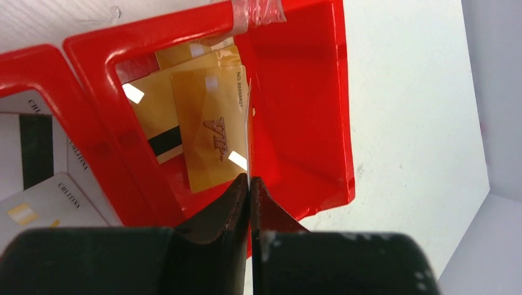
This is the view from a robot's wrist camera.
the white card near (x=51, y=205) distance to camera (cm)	14.7
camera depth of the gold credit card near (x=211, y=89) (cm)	18.0
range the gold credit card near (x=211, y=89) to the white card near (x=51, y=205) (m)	0.116
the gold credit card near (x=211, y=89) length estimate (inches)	3.3
